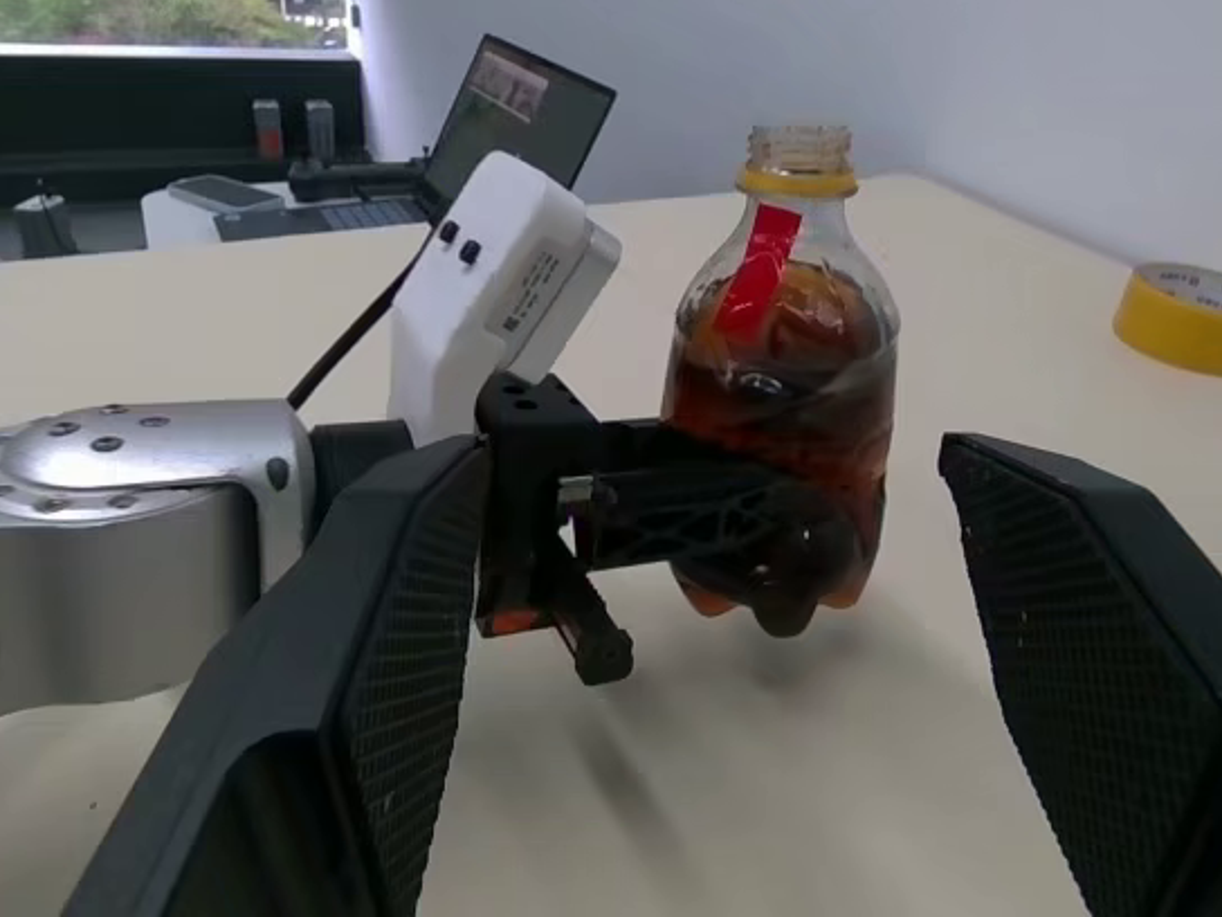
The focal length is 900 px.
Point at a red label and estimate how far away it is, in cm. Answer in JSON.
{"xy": [755, 268], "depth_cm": 24.7}
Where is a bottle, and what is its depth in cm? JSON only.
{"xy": [780, 414], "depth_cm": 24.4}
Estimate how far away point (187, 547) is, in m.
0.18
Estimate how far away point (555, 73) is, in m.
0.93
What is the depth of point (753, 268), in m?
0.25
